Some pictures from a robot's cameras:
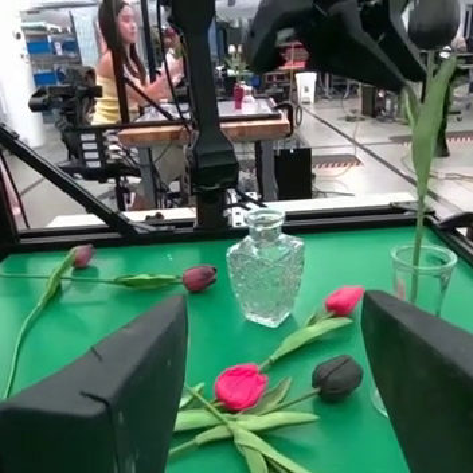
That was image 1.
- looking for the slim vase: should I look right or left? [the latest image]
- right
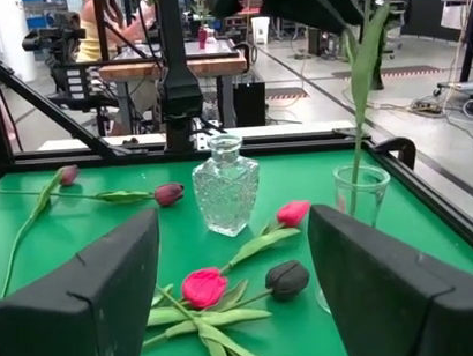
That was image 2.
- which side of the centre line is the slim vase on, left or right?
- right
